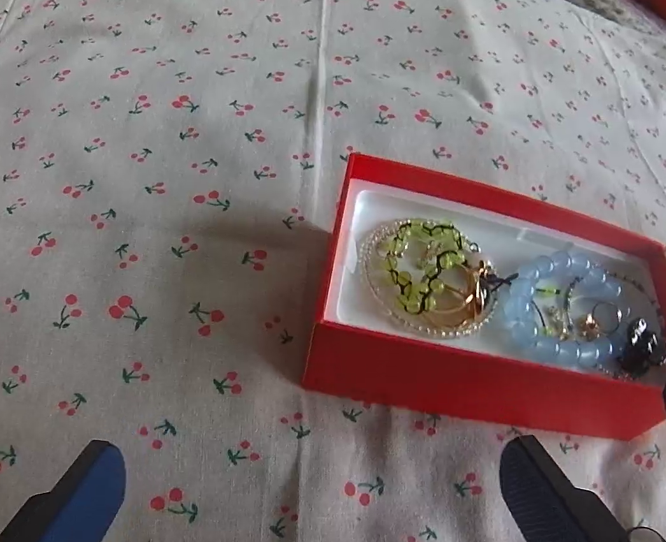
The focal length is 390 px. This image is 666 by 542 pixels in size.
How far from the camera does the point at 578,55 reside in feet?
1.287

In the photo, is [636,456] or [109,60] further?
[109,60]

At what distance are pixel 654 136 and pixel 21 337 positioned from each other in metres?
0.537

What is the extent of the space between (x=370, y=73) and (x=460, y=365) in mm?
250

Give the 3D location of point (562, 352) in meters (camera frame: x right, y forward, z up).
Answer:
(0.098, 0.182, -0.033)

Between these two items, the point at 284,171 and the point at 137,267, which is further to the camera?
the point at 284,171

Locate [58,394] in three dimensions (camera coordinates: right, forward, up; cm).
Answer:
(-11.8, 17.3, -5.2)

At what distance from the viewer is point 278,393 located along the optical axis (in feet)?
0.635

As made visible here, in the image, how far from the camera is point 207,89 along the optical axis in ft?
0.959

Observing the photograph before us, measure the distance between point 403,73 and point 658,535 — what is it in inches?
13.58

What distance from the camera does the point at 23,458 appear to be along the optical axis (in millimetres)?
154

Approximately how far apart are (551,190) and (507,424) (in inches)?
6.77

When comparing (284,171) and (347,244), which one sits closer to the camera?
(347,244)

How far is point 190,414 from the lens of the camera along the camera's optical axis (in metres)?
0.179

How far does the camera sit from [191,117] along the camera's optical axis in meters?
0.276

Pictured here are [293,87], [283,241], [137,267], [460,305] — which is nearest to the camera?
[460,305]

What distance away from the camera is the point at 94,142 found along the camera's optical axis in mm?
258

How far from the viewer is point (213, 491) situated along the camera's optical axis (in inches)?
6.54

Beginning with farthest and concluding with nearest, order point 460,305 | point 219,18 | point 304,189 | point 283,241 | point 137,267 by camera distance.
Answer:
point 219,18 → point 304,189 → point 283,241 → point 137,267 → point 460,305

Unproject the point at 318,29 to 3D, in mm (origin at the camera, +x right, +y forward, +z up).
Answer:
(-11, 352, 200)

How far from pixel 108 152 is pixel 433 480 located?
0.252 meters

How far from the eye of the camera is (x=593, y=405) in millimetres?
175

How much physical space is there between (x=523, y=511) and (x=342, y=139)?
0.778 feet
